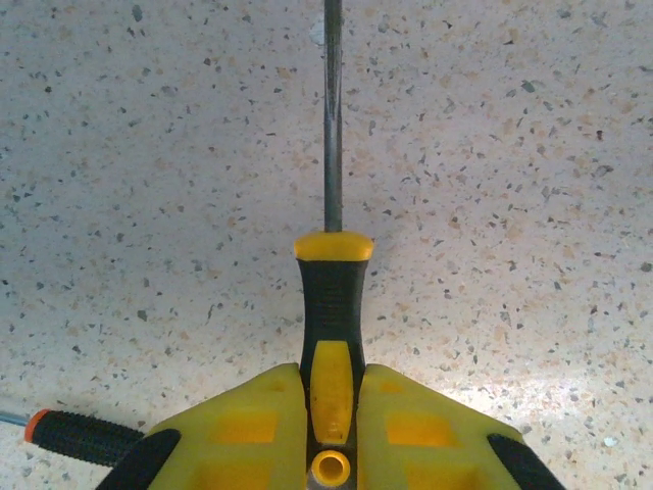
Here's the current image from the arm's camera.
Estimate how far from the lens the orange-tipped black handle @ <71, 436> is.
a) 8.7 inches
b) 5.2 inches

b) 5.2 inches

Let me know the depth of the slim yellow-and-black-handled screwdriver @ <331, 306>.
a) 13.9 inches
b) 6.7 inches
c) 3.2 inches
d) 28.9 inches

c) 3.2 inches

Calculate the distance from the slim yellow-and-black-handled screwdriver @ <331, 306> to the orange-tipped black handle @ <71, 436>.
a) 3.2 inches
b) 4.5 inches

b) 4.5 inches

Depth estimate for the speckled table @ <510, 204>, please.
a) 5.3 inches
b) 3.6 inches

a) 5.3 inches

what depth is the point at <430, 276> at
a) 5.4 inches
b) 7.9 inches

a) 5.4 inches

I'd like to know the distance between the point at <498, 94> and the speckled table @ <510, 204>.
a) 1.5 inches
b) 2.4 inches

a) 1.5 inches

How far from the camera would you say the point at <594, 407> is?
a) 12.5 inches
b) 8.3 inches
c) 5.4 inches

c) 5.4 inches

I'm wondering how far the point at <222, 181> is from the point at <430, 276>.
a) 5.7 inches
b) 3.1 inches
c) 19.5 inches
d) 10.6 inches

b) 3.1 inches

